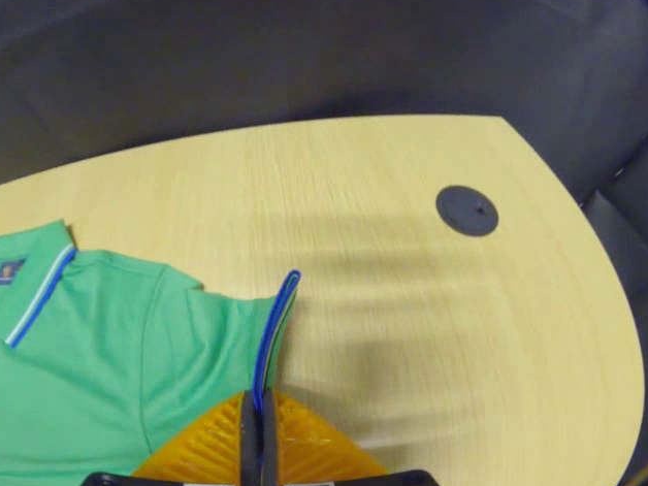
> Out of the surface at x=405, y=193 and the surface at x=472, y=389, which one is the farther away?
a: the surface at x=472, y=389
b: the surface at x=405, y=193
b
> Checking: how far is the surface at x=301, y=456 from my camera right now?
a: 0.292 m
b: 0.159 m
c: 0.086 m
c
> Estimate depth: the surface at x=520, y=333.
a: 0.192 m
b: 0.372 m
a
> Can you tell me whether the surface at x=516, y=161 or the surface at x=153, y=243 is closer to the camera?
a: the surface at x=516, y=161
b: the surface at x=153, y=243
b
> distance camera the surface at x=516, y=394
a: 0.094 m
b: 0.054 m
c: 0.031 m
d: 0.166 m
d
